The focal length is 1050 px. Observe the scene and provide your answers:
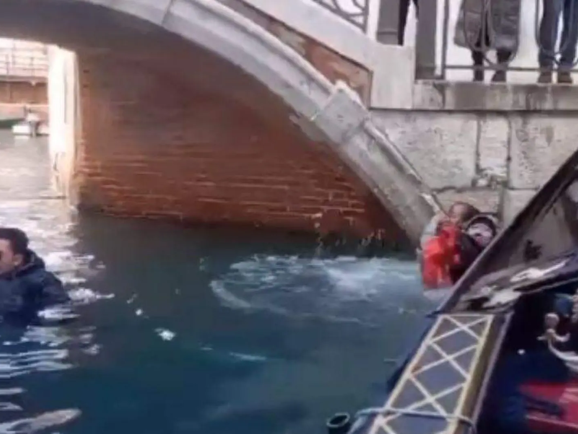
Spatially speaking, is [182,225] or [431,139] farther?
[182,225]

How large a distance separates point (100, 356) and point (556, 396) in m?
1.98

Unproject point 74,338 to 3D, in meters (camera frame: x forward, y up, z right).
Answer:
(3.66, -0.42, -0.75)

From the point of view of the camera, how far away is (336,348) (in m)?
3.58

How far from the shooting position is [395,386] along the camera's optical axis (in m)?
1.69

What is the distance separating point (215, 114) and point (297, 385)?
3.17 m

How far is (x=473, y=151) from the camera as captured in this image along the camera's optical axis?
13.9 ft

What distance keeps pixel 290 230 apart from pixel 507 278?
3.80 meters

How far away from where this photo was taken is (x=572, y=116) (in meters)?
4.28

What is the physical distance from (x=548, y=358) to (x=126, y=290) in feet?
9.51

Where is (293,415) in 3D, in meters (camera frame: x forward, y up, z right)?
(2.87, -0.54, 0.01)

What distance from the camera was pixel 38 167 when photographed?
35.2ft

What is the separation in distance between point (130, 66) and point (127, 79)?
207 mm

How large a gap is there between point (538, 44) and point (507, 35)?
0.61 feet

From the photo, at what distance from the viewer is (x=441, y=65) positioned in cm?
426

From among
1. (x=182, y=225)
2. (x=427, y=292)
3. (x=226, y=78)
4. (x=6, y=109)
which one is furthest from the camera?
(x=6, y=109)

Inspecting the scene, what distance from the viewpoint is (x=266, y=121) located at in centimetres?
565

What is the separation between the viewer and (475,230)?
374 centimetres

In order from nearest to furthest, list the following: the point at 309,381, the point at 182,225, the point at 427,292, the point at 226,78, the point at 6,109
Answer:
the point at 309,381 < the point at 427,292 < the point at 226,78 < the point at 182,225 < the point at 6,109

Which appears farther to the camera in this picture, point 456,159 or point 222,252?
point 222,252

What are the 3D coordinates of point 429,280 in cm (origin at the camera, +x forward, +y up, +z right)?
(386, -23, 52)

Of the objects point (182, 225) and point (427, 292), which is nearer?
point (427, 292)

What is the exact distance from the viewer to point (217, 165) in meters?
6.12
